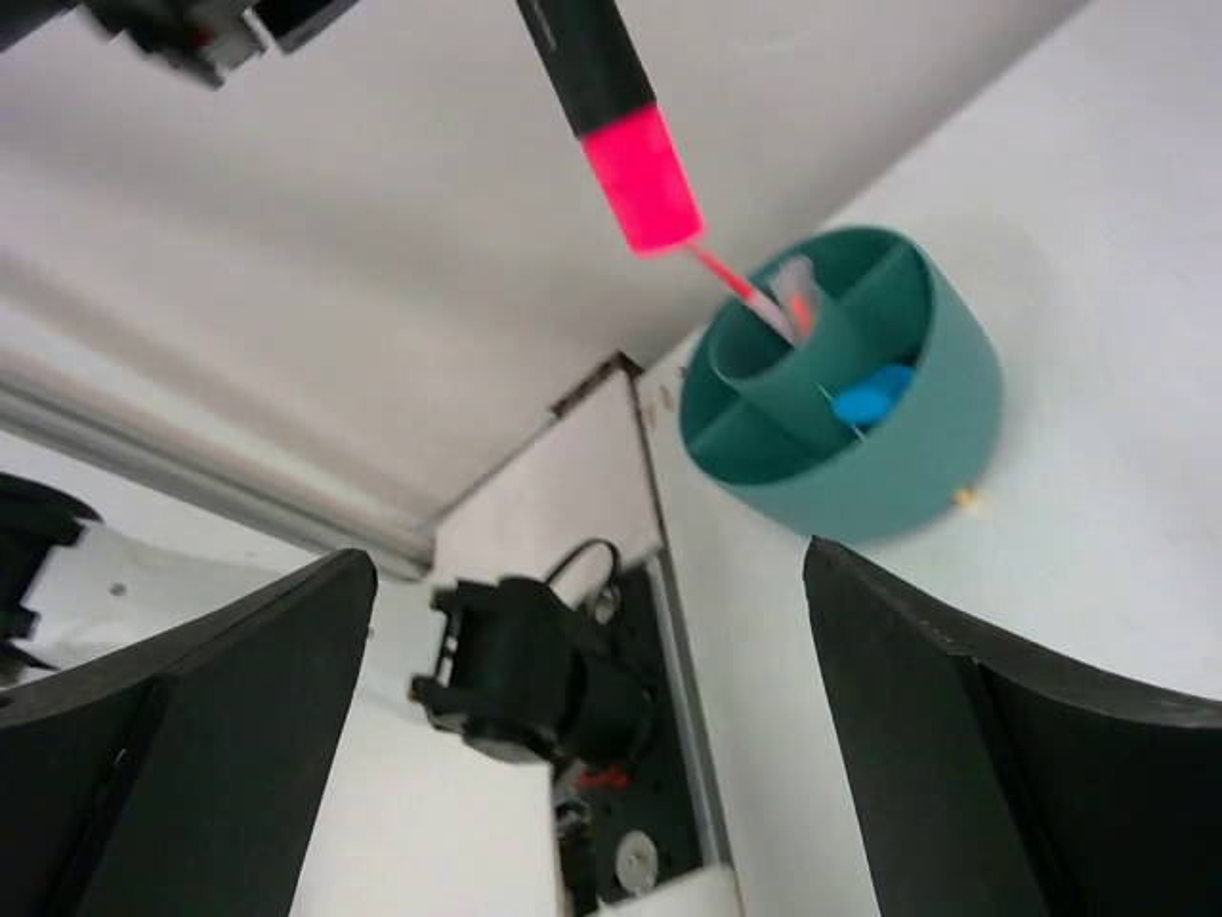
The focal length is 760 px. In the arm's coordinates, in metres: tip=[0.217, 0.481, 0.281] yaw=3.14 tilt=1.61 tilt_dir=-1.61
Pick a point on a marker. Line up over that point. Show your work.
Marker: at (583, 42)
Spot straight below the gripper: (1060, 841)
Error right in the picture ~ 0.045 m (measured parallel to the ground, though from here the point appears left of the landing spot)
Error up in the picture ~ 0.089 m
Picture right, in the arm's axes = (cos(yaw), sin(yaw)) = (cos(3.14), sin(3.14)) = (-1.000, 0.002)
Picture up, in the arm's axes = (-sin(yaw), cos(yaw)) = (-0.002, -1.000)
Move = error right * picture right + error up * picture up = 0.045 * (-1.000, 0.002) + 0.089 * (-0.002, -1.000) = (-0.045, -0.089) m
Goal = tip + move = (0.217, 0.481) + (-0.045, -0.089) = (0.172, 0.392) m
Length of the move = sqrt((-0.045)**2 + (-0.089)**2) = 0.100 m
Lined up before moving (within 0.02 m)? 0.100 >= 0.02, so no
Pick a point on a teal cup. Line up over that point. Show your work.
Teal cup: at (760, 430)
Spot straight below the gripper: (1060, 841)
Error right in the picture ~ -0.044 m
Error up in the picture ~ 0.189 m
Picture right, in the arm's axes = (cos(yaw), sin(yaw)) = (cos(3.14), sin(3.14)) = (-1.000, 0.002)
Picture up, in the arm's axes = (-sin(yaw), cos(yaw)) = (-0.002, -1.000)
Move = error right * picture right + error up * picture up = -0.044 * (-1.000, 0.002) + 0.189 * (-0.002, -1.000) = (0.044, -0.189) m
Goal = tip + move = (0.217, 0.481) + (0.044, -0.189) = (0.261, 0.292) m
Length of the move = sqrt(0.044**2 + (-0.189)**2) = 0.194 m
Lined up before moving (within 0.02 m)? 0.194 >= 0.02, so no
